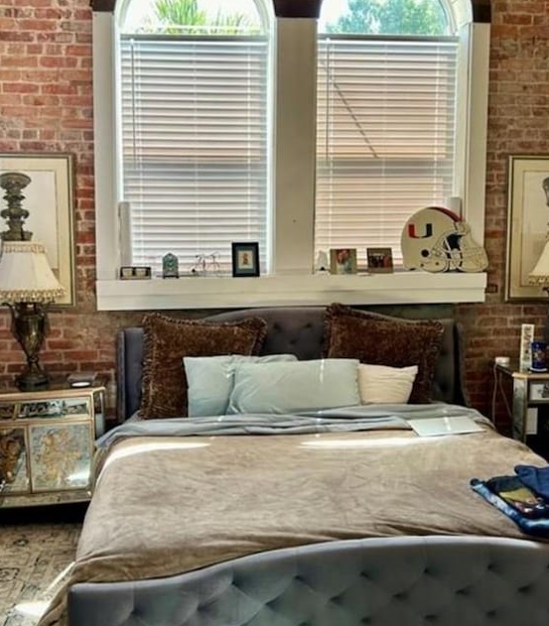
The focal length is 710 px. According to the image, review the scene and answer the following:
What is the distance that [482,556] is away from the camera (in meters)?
2.28

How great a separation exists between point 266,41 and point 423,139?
3.77 feet

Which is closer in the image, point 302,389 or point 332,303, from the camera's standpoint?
point 302,389

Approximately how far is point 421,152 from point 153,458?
8.72ft

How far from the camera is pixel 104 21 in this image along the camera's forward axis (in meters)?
3.98

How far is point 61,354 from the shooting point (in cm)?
420

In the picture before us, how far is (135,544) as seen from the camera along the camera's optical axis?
2200mm

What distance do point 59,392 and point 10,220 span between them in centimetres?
106

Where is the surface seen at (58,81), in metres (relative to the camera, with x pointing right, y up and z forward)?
(-1.23, 1.32, 4.03)

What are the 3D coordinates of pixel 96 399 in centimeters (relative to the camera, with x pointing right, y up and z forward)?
(-97, -47, 385)

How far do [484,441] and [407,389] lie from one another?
61 cm

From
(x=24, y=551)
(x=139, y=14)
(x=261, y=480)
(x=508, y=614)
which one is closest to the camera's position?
(x=508, y=614)

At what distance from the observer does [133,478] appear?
9.06 feet

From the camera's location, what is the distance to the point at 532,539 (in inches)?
92.8

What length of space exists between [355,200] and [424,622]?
279 cm

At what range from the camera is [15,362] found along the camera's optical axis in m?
4.15

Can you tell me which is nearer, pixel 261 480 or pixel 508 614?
pixel 508 614

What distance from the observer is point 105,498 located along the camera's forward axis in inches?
102

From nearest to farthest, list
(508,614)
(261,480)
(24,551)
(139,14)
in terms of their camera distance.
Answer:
(508,614) < (261,480) < (24,551) < (139,14)

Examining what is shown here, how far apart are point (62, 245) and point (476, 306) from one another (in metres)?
2.56

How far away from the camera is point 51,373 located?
13.7 ft

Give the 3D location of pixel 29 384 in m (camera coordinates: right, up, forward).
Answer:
(-1.33, -0.39, 3.83)

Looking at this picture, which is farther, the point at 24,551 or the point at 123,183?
the point at 123,183
